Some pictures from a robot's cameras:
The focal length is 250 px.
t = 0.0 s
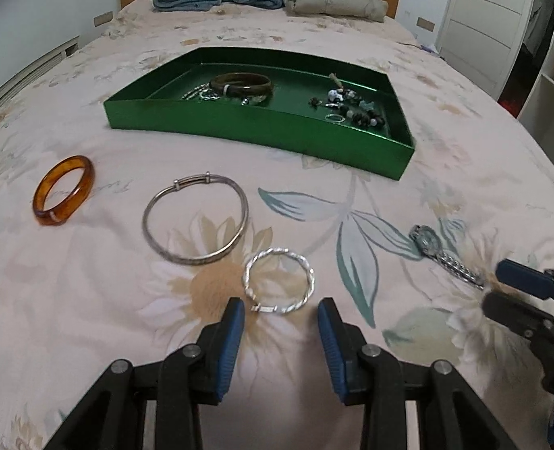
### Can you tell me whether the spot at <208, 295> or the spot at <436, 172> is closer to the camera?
the spot at <208, 295>

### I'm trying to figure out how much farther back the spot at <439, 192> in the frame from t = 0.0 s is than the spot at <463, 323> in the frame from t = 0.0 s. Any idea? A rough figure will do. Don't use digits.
three inches

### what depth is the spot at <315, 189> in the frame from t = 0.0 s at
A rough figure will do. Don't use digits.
seven inches

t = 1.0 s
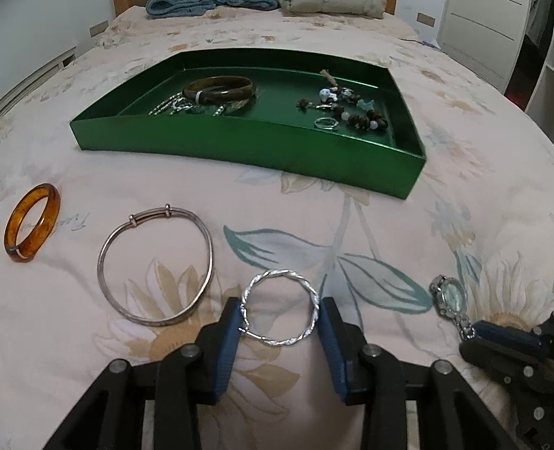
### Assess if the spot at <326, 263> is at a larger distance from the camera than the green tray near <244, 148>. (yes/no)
no

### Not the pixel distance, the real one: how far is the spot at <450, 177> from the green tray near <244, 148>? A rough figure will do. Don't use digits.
six inches

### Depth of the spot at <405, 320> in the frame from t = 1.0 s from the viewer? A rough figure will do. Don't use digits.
four inches

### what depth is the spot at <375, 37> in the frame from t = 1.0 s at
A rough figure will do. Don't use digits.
twenty-four inches

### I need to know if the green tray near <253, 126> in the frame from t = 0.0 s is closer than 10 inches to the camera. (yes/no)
yes

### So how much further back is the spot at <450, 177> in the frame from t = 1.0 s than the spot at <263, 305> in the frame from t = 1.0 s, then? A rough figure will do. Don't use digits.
two inches

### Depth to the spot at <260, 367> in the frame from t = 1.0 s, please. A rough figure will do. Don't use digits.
four inches

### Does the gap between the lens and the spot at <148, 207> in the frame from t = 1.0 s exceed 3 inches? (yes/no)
yes

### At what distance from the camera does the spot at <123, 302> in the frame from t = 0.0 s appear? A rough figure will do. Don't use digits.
five inches

